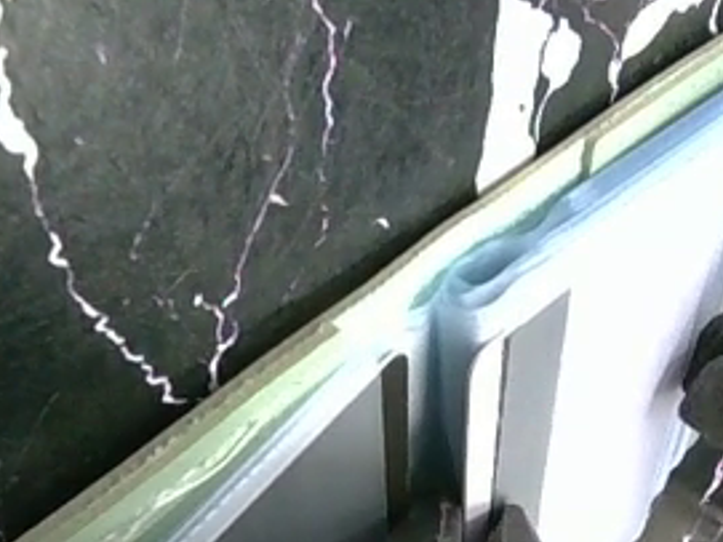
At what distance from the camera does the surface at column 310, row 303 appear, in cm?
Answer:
about 10.9 cm
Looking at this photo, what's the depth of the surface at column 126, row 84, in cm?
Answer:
about 8.1 cm
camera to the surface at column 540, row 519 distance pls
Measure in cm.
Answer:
about 15.8 cm
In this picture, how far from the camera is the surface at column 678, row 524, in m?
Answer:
about 0.272 m
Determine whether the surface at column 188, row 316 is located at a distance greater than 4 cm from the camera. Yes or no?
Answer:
yes
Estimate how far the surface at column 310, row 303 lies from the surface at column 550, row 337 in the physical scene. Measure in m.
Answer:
about 0.037 m
